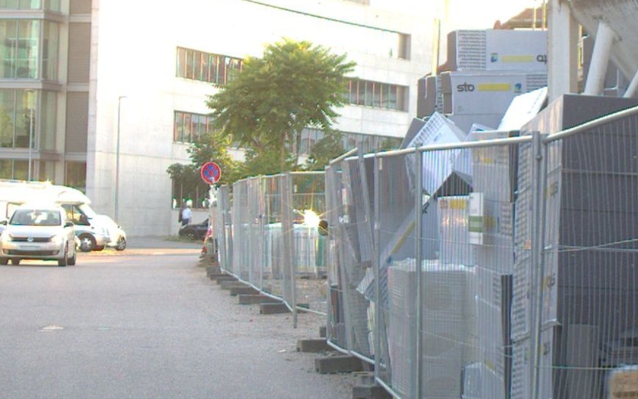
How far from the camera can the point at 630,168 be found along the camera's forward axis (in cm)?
1287

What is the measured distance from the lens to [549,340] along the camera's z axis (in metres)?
13.6

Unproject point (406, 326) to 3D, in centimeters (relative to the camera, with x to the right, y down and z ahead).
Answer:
(68, 98, 1971)

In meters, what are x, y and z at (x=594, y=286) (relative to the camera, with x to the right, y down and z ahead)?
(1.39, 0.43, 12.84)

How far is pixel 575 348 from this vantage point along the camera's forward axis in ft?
42.6

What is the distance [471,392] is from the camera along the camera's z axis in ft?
58.4

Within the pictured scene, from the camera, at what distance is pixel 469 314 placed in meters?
17.8

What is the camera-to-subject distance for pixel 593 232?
12.9m

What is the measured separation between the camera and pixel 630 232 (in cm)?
1285

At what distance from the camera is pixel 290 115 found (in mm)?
70658

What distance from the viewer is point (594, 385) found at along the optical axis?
1287 cm
